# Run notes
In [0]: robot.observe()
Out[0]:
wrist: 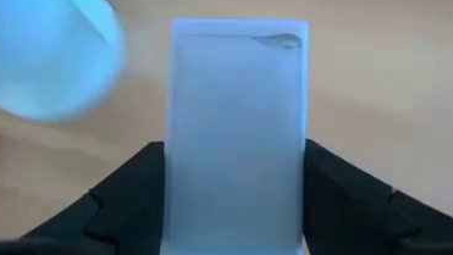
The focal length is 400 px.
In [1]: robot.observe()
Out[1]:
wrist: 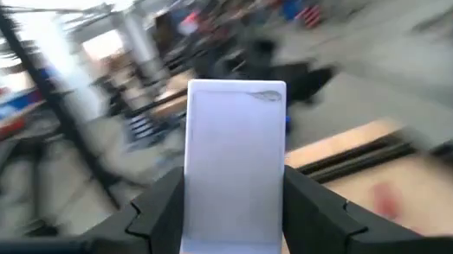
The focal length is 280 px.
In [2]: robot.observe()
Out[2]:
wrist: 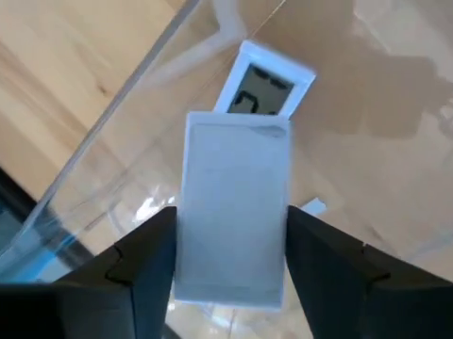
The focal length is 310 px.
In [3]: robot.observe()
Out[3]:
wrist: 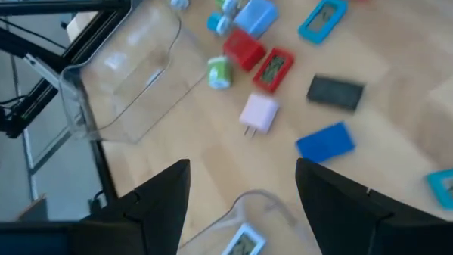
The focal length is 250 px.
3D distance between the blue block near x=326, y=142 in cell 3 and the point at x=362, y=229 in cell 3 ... 10.0 inches
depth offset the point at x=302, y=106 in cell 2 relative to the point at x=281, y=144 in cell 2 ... 2.3 inches
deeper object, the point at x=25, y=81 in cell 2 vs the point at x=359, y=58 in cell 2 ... the point at x=25, y=81 in cell 2
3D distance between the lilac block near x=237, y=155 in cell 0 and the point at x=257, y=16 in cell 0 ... 7.6 inches
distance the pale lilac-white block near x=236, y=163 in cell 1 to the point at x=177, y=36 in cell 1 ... 163.8 inches
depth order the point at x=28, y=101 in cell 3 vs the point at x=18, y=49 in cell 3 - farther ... the point at x=28, y=101 in cell 3
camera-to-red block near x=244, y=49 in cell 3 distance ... 14.9 inches
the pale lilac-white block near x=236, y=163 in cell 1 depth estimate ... 3.7 inches
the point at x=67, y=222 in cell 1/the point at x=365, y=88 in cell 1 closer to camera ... the point at x=67, y=222 in cell 1
